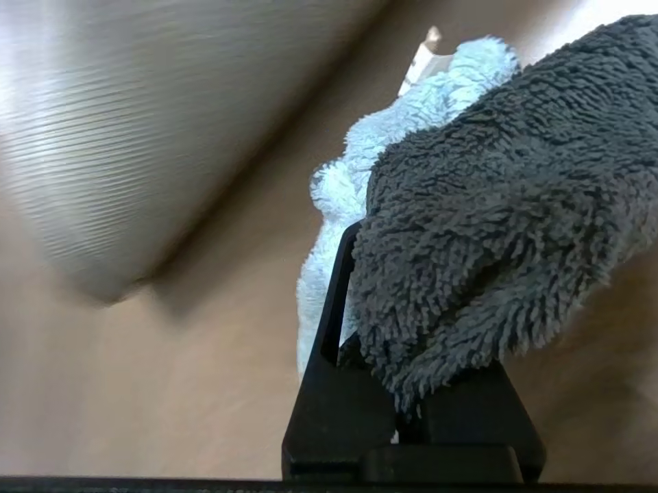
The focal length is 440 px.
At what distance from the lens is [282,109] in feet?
0.738

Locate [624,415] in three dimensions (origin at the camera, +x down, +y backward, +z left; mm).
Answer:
(61, -150, -107)

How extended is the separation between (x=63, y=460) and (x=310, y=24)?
0.503 meters

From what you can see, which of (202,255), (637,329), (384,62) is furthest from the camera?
(202,255)

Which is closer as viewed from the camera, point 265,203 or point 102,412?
point 265,203

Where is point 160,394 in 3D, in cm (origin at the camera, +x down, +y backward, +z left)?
(11.6, -35.0, 13.1)

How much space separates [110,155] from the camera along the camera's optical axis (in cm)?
22.3

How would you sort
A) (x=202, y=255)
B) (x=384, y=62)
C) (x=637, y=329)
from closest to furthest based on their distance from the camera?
(x=637, y=329), (x=384, y=62), (x=202, y=255)

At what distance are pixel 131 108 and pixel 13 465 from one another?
0.595 metres

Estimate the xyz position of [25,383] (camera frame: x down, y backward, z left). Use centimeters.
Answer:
(16.9, -55.2, 37.0)

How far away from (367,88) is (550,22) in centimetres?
8.6

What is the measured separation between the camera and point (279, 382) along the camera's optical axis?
260 mm

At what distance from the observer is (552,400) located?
16.5 cm

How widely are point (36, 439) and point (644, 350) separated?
2.025 ft

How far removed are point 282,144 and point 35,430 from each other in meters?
0.497

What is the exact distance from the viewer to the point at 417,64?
198 millimetres

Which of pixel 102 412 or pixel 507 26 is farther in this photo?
pixel 102 412

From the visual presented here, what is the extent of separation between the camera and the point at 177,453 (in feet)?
1.100

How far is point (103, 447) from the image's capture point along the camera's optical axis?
41.2 centimetres

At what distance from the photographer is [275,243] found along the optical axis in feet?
0.851

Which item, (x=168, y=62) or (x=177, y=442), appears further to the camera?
(x=177, y=442)

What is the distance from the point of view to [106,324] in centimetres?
40.6

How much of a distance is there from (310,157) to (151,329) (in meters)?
0.209
